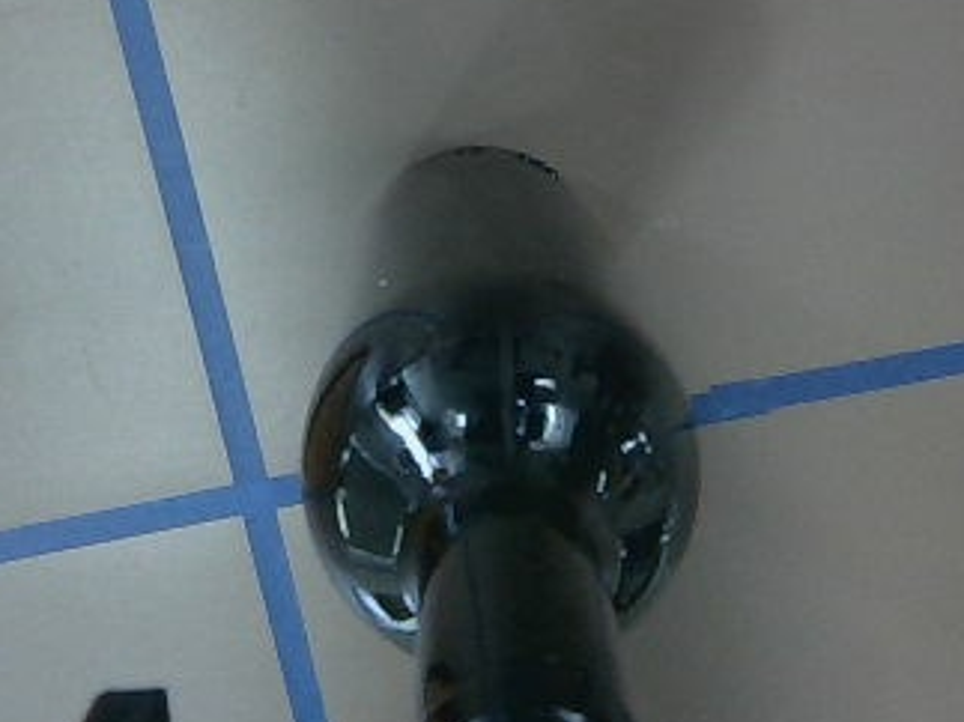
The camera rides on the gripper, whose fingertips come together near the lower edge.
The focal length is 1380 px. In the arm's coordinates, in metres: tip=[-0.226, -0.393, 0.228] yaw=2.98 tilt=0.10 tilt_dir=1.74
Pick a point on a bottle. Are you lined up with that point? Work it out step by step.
Bottle: at (499, 449)
Spot straight below the gripper: (578, 689)
Error right in the picture ≈ -0.006 m
Error up in the picture ≈ 0.007 m
Picture right, in the arm's axes = (cos(yaw), sin(yaw)) = (cos(2.98), sin(2.98)) = (-0.987, 0.161)
Picture up, in the arm's axes = (-sin(yaw), cos(yaw)) = (-0.161, -0.987)
Move = error right × picture right + error up × picture up = -0.006 × (-0.987, 0.161) + 0.007 × (-0.161, -0.987) = (0.005, -0.008) m
Goal = tip + move = (-0.226, -0.393) + (0.005, -0.008) = (-0.221, -0.401) m
Distance to move = √(0.005² + (-0.008)²) = 0.009 m
Lined up (within 0.02 m)? 0.009 < 0.02, so yes
